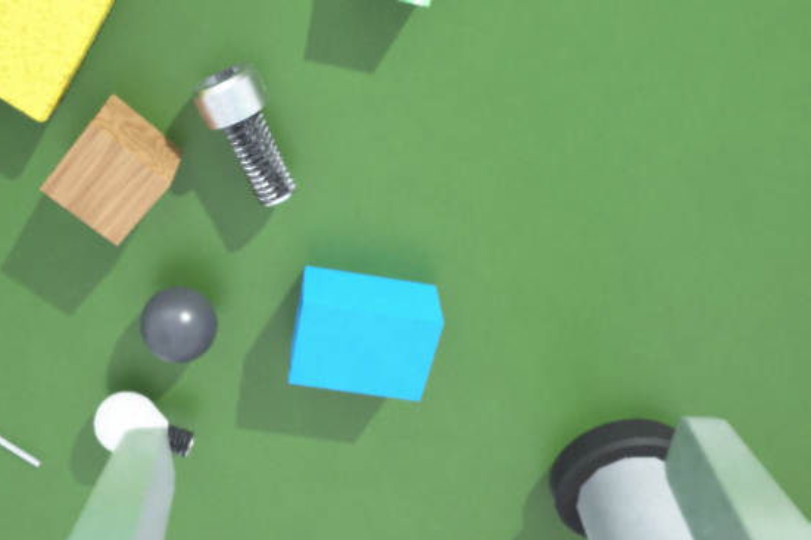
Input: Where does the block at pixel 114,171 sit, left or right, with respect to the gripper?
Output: Left!
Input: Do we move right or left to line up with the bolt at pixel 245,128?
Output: Left, that's it.
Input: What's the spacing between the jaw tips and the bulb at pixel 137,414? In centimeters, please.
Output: Around 36.2 cm, I'd say.
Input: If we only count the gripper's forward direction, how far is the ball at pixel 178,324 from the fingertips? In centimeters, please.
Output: 25.0 cm from the fingertips.
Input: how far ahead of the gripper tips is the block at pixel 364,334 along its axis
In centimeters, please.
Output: It's 24.9 cm.
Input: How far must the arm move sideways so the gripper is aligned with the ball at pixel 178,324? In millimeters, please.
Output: Estimate: 87 mm left.
